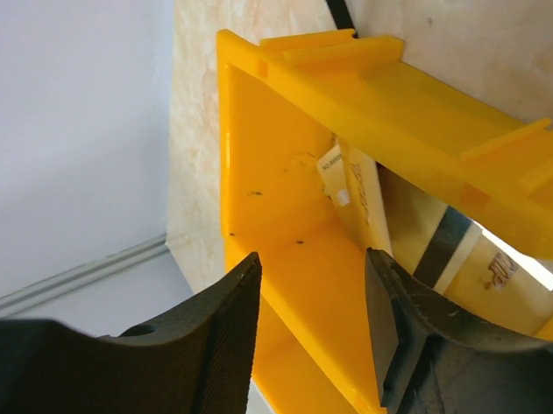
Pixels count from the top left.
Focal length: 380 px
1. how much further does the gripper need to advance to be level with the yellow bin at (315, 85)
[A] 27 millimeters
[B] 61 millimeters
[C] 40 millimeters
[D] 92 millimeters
A
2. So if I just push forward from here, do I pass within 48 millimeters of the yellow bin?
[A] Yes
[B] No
B
